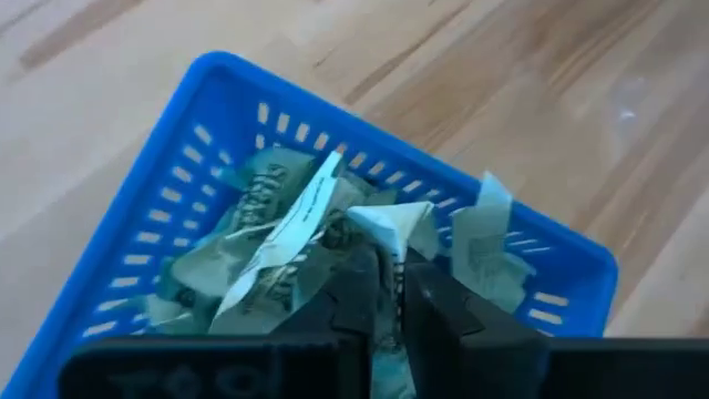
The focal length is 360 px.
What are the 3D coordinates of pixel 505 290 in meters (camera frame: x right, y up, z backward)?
(0.052, -0.031, -0.126)

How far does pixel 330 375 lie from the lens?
0.036 m

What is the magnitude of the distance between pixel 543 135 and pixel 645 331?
11.6cm

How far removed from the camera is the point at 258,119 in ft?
0.376

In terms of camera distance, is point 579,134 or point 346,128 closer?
point 346,128

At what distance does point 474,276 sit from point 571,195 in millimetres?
99

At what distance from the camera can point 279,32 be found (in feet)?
0.504

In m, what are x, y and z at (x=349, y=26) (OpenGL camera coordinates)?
(-0.003, 0.080, -0.161)

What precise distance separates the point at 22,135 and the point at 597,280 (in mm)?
208

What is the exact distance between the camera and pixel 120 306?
0.342 feet

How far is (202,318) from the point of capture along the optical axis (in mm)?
119

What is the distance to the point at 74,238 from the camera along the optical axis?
129 mm

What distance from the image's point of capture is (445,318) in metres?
0.067

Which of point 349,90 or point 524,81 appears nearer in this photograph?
point 349,90

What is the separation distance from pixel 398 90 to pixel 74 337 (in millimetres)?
145

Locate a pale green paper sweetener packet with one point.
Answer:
(390, 239)

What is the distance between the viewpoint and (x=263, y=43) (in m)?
0.152
